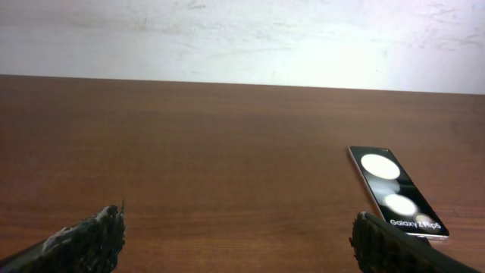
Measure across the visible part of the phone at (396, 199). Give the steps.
Real size ≈ 16.8 cm
Edges: (359, 146), (424, 237)
Apparent size = √((424 − 359)² + (237 − 146)²) = 112 px
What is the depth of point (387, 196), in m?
0.33
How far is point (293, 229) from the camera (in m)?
0.29
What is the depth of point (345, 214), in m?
0.31
